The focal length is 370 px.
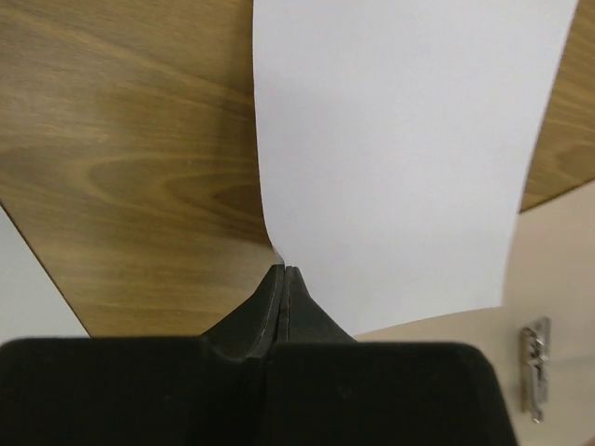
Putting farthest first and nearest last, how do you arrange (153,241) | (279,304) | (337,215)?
(337,215) > (153,241) > (279,304)

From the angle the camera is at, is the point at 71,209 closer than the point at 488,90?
Yes

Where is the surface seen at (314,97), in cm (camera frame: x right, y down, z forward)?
(0.9, -6.6, 19.1)

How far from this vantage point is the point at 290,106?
0.617 feet

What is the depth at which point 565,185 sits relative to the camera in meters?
0.273

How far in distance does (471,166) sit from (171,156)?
0.609 ft

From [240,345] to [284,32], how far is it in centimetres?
15.7

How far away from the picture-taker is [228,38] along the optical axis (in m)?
0.169

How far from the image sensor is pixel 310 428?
0.029 metres

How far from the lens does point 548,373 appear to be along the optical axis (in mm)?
332

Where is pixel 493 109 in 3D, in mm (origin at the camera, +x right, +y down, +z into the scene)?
(126, -73, 233)

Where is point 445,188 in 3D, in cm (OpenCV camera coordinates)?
(9.6, -2.2, 23.6)

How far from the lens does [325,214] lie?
0.212 m

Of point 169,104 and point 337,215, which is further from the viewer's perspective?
point 337,215

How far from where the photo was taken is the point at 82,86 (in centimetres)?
15.4

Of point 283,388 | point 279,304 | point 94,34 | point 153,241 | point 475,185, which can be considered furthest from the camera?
point 475,185

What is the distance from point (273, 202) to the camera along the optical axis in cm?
19.7

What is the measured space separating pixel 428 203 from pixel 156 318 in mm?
176

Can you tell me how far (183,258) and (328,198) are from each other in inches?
3.38

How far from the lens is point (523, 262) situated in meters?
0.279

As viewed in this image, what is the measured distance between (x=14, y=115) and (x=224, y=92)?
86mm

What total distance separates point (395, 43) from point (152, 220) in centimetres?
15.9
